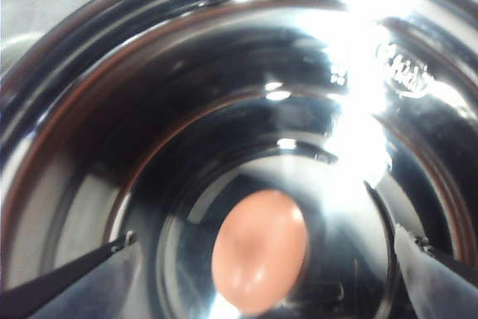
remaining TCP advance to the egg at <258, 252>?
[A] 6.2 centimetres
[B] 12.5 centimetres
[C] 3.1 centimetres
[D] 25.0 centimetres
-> C
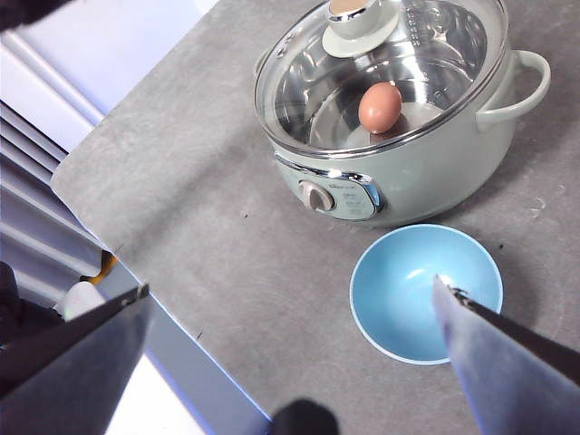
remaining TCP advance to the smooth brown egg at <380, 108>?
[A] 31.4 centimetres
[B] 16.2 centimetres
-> A
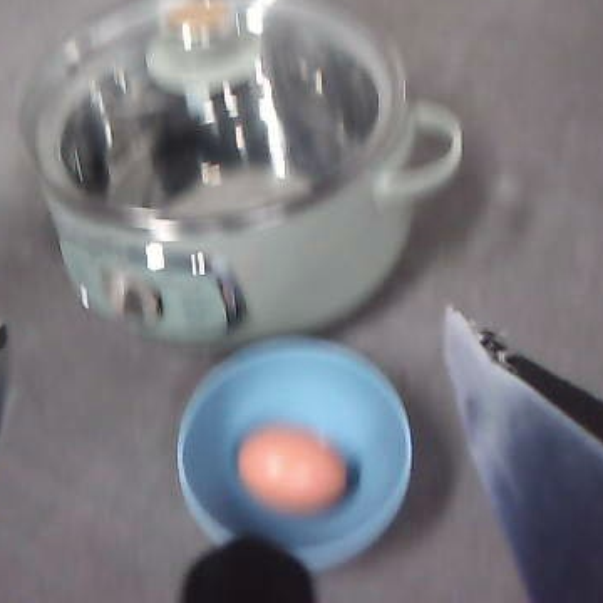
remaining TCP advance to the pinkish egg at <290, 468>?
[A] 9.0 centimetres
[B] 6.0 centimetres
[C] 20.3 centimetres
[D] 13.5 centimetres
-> C
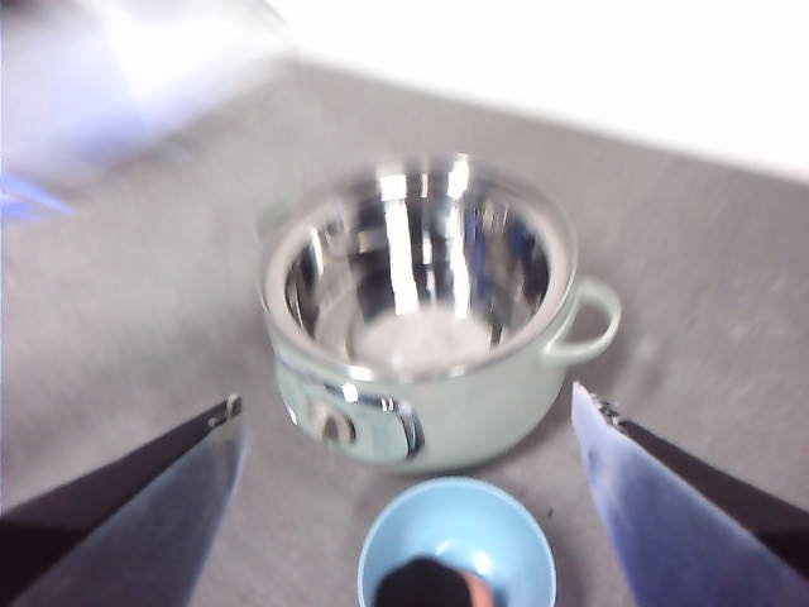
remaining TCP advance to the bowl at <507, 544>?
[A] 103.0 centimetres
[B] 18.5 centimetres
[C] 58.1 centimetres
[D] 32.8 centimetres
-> B
